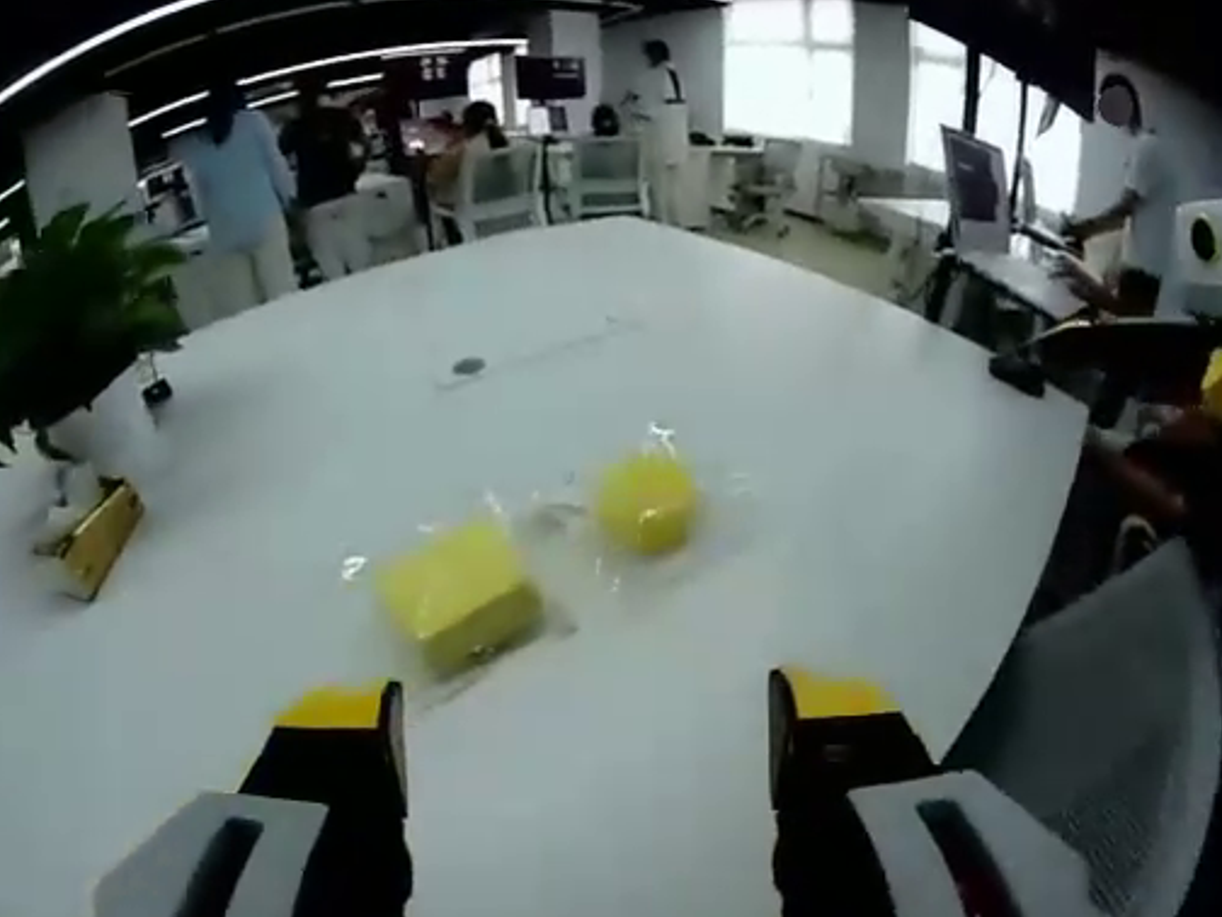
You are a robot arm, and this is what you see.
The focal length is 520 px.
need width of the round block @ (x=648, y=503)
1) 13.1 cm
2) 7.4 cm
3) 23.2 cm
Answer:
2)
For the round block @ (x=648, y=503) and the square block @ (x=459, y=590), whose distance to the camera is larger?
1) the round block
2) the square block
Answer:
1)
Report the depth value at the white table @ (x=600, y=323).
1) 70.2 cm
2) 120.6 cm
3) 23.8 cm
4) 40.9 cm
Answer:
1)
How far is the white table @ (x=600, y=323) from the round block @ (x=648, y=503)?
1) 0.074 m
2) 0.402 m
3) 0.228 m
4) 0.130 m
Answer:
2)
